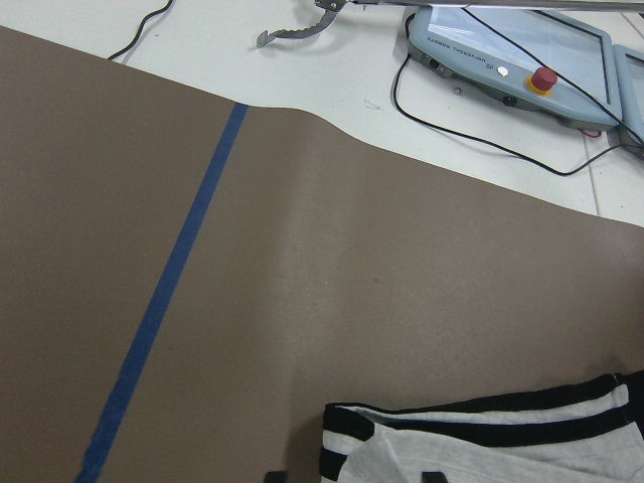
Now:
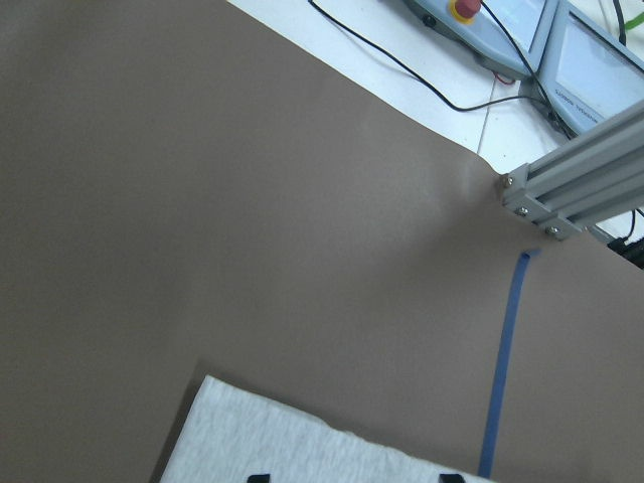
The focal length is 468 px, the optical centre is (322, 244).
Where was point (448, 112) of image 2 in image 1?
[556, 179]
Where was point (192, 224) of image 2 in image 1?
[446, 371]
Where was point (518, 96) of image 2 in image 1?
[613, 146]
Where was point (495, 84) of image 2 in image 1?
[585, 140]
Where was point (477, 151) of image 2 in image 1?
[597, 209]
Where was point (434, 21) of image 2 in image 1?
[514, 100]
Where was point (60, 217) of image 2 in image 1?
[344, 397]
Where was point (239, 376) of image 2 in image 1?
out of view
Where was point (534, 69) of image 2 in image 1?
[620, 118]
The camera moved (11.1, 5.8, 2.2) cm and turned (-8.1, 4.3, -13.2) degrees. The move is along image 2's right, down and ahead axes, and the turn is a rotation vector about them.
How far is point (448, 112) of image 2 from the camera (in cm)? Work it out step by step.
Match in image 1: (556, 179)
Lens distortion: small
Without the rotation = (556, 179) rotated by (8.1, -4.3, 13.2) degrees = (534, 165)
Shift in x = 534 - 448 = 86 px
Pixels from centre = 534 - 322 = 212 px
Depth = (focal length * move right - pixels from centre * move ahead) / shift = (468 * 11.1 - 212 * 2.2) / 86 = (5194.8 - 466.4) / 86 = 4728.4 / 86 = 55.0 cm
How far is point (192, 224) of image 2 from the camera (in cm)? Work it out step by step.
Match in image 1: (446, 371)
Lens distortion: small
Without the rotation = (446, 371) rotated by (8.1, -4.3, 13.2) degrees = (383, 321)
Shift in x = 383 - 192 = 191 px
Pixels from centre = 383 - 322 = 61 px
Depth = (focal length * move right - pixels from centre * move ahead) / shift = (468 * 11.1 - 61 * 2.2) / 191 = (5194.8 - 134.2) / 191 = 5060.6 / 191 = 26.5 cm
